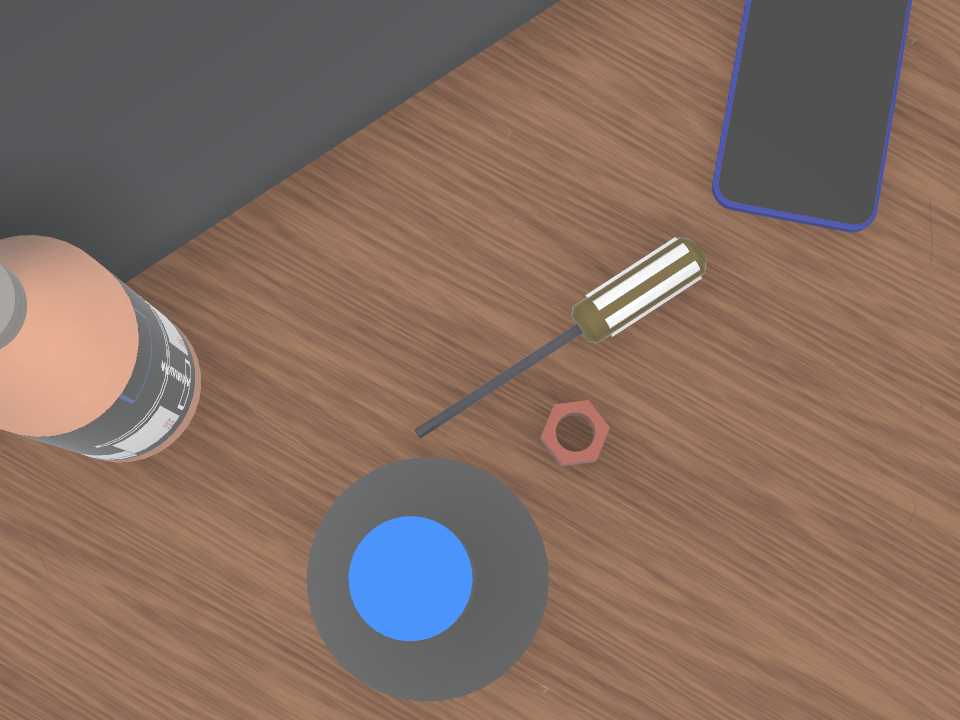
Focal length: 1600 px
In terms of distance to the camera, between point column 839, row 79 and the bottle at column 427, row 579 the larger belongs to point column 839, row 79.
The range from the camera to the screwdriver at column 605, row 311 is 681 millimeters.
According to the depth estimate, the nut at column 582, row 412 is 681 millimeters from the camera.
